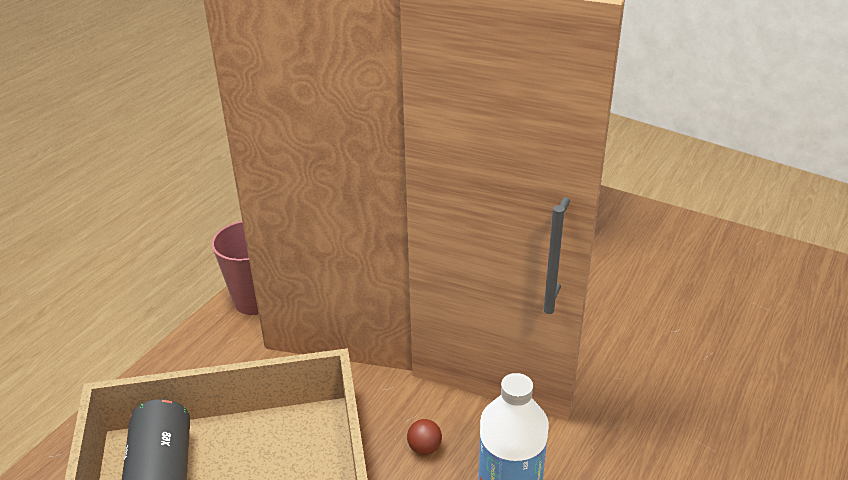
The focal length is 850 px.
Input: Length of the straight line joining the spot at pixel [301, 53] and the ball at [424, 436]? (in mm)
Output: approximately 433 millimeters
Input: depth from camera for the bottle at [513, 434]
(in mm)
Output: approximately 812 millimeters
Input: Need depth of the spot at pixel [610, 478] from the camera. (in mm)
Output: approximately 933 millimeters
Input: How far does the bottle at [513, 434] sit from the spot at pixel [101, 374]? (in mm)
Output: approximately 1814 millimeters
